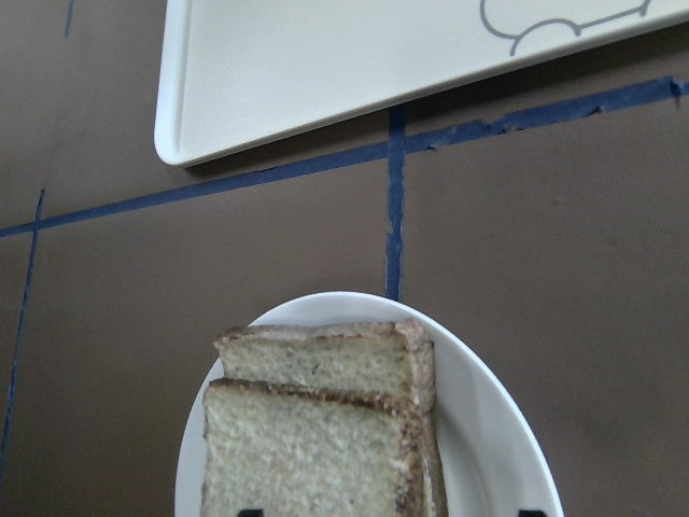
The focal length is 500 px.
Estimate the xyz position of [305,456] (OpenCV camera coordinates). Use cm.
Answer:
(-1.5, 7.8, 19.3)

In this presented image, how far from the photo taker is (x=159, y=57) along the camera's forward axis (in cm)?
41.6

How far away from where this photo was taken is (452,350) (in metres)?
0.194

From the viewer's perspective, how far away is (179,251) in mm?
350

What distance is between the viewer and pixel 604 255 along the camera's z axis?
0.643 feet

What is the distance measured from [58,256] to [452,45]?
0.381 metres

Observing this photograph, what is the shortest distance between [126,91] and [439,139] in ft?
1.037

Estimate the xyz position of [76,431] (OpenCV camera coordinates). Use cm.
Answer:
(-20.4, 13.3, 37.8)

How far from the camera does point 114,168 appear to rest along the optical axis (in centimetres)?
41.9

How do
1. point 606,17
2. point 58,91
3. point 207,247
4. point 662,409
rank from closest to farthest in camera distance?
point 662,409
point 606,17
point 207,247
point 58,91

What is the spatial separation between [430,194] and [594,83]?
0.277ft

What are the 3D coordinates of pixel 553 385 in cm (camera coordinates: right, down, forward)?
(8.3, 5.1, 19.7)

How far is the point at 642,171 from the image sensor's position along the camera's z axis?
194mm

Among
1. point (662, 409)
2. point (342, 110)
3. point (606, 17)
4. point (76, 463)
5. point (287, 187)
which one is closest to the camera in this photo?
point (662, 409)

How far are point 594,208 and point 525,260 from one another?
0.034 meters

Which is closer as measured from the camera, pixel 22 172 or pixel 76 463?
pixel 76 463

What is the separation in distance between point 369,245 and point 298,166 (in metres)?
0.075

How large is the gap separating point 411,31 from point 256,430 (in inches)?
8.54

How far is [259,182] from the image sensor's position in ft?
1.037

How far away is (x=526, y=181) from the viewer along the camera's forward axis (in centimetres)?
21.9

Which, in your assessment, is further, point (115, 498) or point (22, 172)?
point (22, 172)

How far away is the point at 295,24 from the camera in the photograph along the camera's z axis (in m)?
0.326

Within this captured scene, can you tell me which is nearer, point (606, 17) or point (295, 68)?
point (606, 17)
